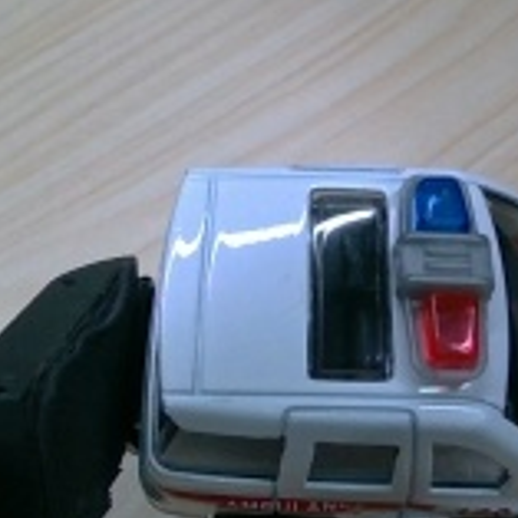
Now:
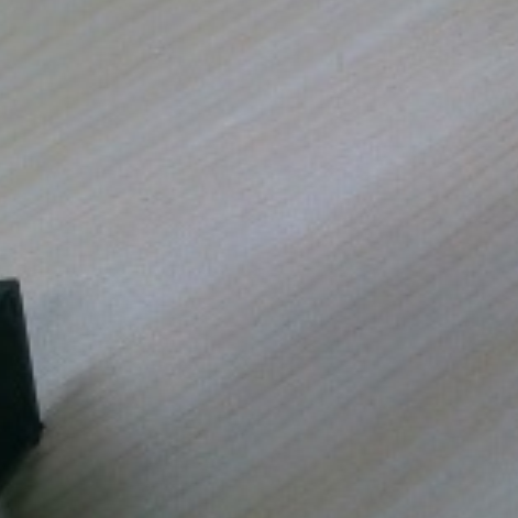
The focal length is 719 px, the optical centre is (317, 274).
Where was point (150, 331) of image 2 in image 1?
out of view
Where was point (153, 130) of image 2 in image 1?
out of view
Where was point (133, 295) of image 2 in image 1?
out of view
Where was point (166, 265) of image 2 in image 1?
out of view
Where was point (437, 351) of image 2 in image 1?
out of view
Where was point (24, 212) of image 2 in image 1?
out of view
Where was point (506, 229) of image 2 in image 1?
out of view
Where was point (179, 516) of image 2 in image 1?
out of view
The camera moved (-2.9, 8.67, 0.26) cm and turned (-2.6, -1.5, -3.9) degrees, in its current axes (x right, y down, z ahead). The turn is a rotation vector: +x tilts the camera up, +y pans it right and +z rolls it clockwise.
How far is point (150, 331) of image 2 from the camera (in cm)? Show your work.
In image 1: out of view, so can't triangulate
Depth by eye ≈ 10.4 cm
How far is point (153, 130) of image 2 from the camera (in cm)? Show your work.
In image 1: out of view, so can't triangulate
Depth by eye ≈ 12.0 cm
